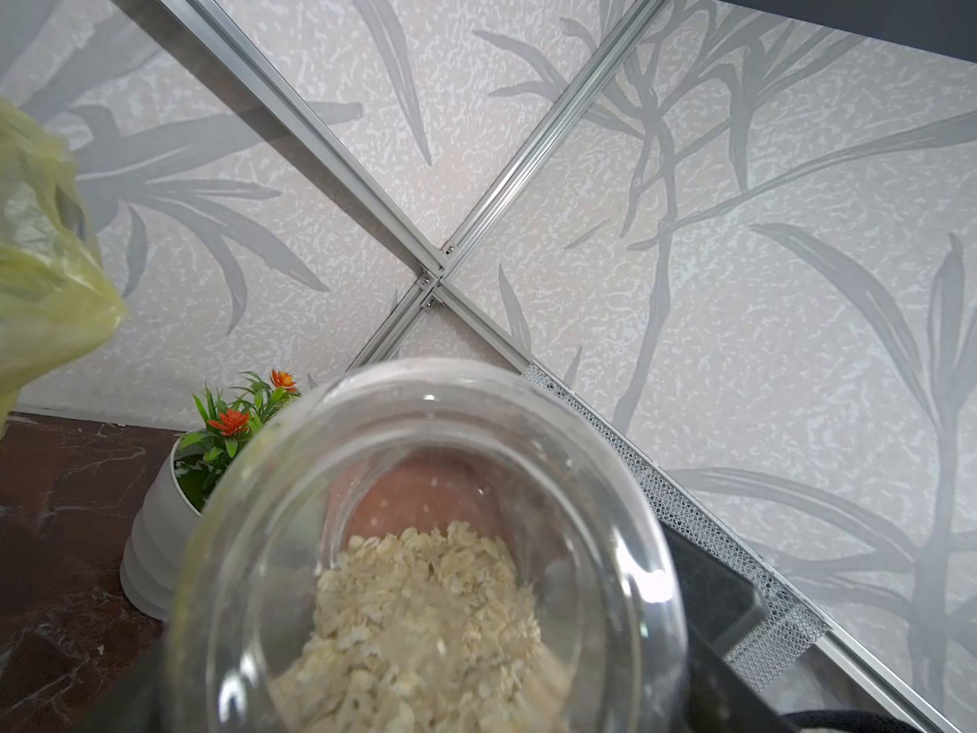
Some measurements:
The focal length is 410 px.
Input: how far in front of the tool tip is the white flower pot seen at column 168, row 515, along the approach
Use millimetres.
Output: 170
Input: To grab the white flower pot, do I steer left or right?
Output: left
